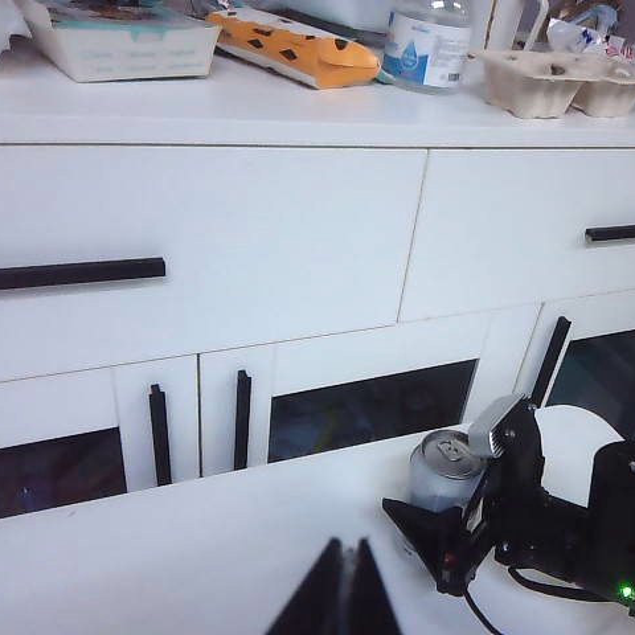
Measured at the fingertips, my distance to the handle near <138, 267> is 16.7 inches.
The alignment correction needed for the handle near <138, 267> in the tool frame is 7.9 inches to the left and 4.4 inches down.
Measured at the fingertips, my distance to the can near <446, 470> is 15.1 inches.
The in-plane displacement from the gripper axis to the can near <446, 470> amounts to 1.5 inches to the right and 9.8 inches down.
